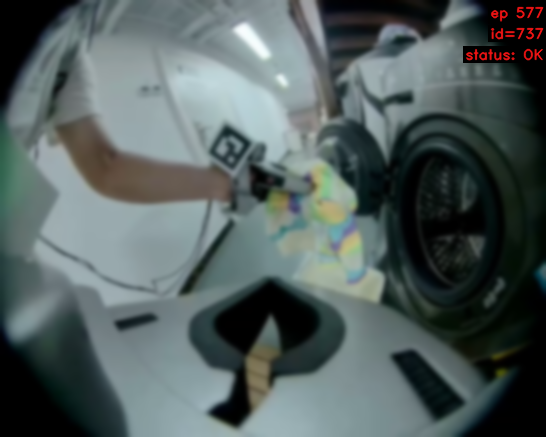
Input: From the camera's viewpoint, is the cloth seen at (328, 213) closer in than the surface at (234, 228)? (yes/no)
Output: Yes.
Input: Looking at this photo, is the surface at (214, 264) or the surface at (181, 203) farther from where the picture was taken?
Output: The surface at (214, 264).
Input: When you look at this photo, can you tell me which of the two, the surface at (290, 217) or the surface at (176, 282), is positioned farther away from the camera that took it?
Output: The surface at (176, 282).
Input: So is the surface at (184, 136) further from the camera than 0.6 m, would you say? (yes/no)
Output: Yes.
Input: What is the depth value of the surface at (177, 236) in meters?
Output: About 0.813 m.
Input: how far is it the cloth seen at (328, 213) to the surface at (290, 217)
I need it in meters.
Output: About 0.070 m.
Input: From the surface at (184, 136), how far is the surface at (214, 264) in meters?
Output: About 1.160 m.
